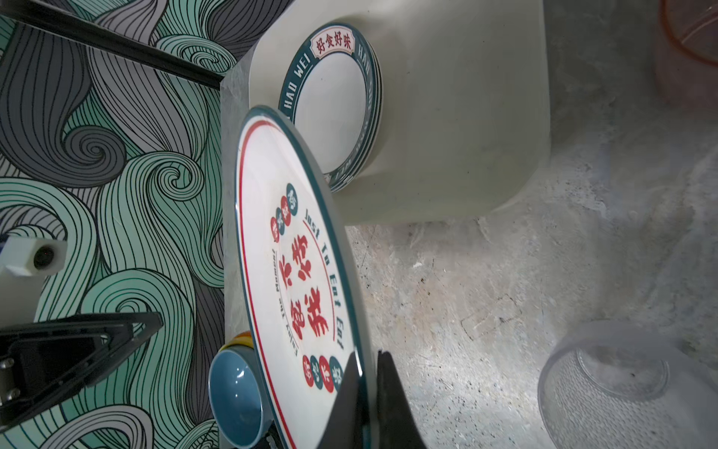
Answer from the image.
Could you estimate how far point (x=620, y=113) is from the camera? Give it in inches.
Point (x=620, y=113) sits about 6.8 in away.
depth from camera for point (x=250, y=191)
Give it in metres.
It's roughly 0.190 m from the lens.
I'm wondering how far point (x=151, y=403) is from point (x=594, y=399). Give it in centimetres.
My estimate is 83.4 cm.
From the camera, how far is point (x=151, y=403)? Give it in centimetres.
Point (x=151, y=403) sits about 58.9 cm away.
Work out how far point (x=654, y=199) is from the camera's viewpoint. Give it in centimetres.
It's roughly 16.3 cm from the lens.
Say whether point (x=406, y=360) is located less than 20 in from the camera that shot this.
Yes.
